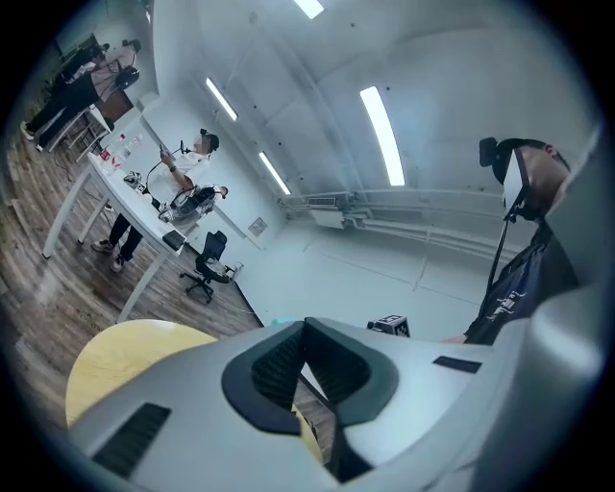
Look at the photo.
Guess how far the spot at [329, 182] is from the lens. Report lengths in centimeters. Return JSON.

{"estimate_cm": 356.3}

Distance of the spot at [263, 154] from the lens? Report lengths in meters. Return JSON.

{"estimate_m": 3.115}

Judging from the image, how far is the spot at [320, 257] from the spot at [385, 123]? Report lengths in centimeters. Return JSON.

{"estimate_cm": 301.6}

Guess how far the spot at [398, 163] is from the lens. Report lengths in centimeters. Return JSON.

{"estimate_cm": 154.0}

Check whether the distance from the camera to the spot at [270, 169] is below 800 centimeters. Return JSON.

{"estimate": true}

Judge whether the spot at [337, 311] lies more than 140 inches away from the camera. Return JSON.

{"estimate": false}

